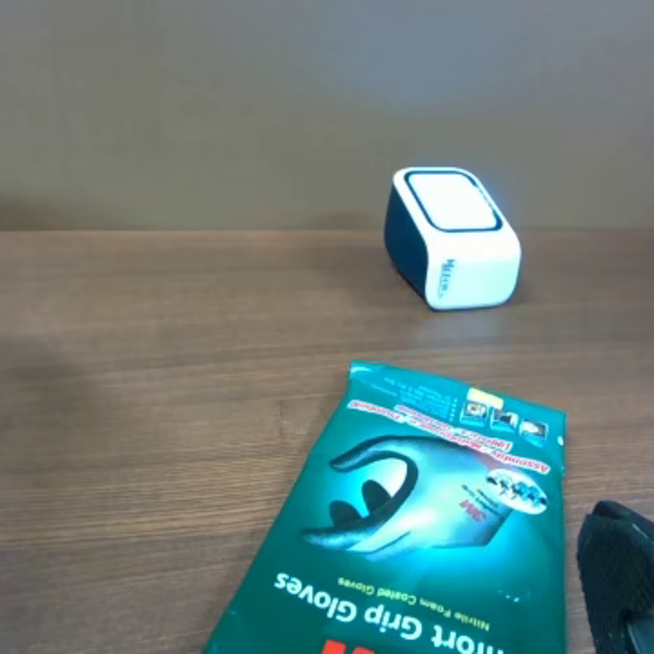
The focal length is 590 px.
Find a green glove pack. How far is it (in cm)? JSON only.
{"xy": [407, 565], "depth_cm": 25.9}
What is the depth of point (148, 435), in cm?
34.7
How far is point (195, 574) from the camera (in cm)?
27.1
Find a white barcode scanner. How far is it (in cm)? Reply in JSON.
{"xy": [451, 238], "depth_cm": 47.9}
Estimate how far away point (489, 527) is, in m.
0.275
